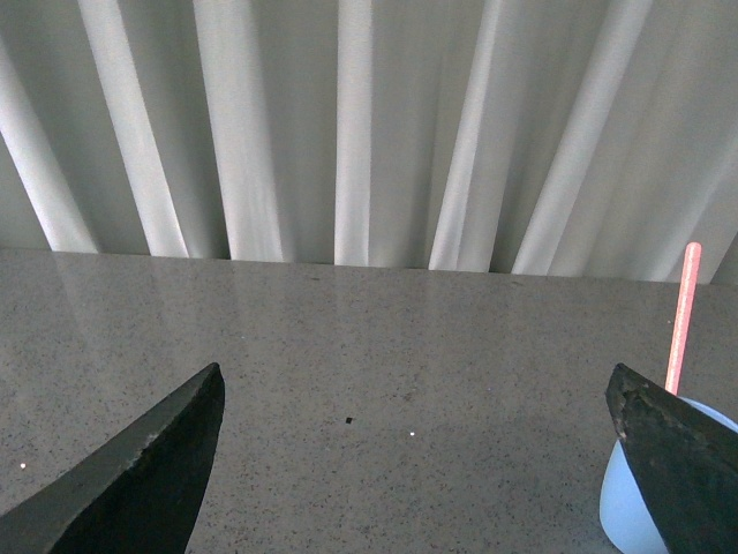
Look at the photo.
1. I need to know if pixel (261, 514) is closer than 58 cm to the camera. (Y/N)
Y
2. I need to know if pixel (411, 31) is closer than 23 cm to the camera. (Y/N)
N
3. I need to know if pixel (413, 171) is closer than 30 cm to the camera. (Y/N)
N
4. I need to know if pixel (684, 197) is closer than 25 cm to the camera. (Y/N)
N
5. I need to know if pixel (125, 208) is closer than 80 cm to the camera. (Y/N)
Y
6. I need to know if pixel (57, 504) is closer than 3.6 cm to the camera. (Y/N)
N
